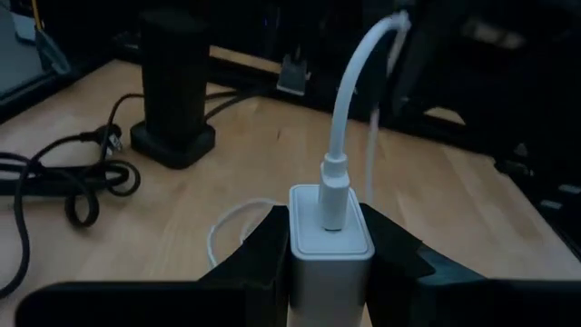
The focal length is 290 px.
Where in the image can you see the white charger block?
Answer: (x=329, y=250)
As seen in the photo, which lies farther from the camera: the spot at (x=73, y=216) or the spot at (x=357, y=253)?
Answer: The spot at (x=73, y=216)
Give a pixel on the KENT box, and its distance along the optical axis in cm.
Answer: There isn't a KENT box in this view.
